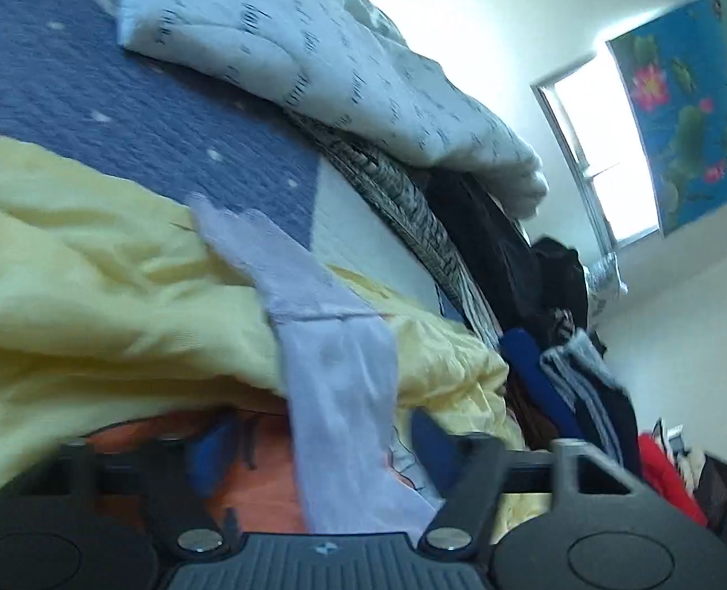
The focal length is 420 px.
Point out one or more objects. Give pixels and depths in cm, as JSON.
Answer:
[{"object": "rumpled bedspread", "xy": [18, 278], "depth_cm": 7.4}, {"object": "pale blue quilt", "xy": [330, 68], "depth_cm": 35.1}, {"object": "red garment", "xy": [665, 474], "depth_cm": 124.5}, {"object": "dark blue blanket", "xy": [47, 68], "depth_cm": 15.6}]

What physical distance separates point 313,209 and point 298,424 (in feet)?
0.738

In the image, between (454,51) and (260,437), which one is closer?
(260,437)

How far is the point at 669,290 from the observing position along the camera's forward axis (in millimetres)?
2236

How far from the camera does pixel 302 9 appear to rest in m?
0.355

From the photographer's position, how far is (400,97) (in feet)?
1.538

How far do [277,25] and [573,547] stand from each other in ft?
1.252

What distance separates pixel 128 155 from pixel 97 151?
0.067 feet

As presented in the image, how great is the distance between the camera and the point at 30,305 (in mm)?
74

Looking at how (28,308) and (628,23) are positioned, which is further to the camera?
(628,23)

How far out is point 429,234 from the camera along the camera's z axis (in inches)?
19.33

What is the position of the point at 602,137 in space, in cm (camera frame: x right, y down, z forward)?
(108.1, -71.0, 159.3)

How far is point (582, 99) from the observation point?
1473 millimetres

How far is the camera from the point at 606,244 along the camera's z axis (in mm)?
1934

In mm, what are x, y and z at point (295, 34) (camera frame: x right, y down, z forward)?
(-54, -231, 321)

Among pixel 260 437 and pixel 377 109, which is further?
pixel 377 109

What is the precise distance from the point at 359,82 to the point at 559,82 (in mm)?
1452

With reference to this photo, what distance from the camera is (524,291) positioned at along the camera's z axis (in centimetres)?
59.1
